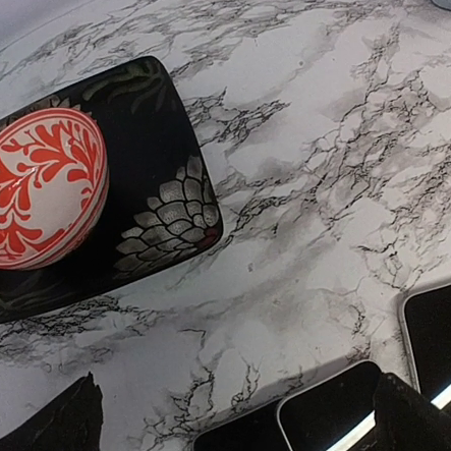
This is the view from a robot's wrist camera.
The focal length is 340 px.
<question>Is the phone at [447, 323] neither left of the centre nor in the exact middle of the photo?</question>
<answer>Yes.</answer>
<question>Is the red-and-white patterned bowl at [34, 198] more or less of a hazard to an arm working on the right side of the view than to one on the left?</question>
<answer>Less.</answer>
